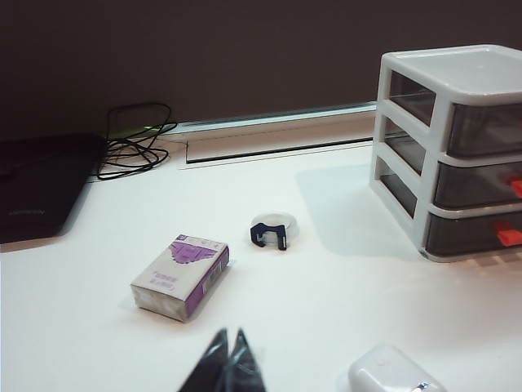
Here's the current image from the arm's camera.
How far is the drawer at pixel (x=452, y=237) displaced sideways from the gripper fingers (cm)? right by 17.0 centimeters
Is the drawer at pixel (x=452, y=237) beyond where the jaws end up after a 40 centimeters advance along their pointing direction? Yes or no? no
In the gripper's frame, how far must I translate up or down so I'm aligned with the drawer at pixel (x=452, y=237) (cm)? down by 11.1 centimeters
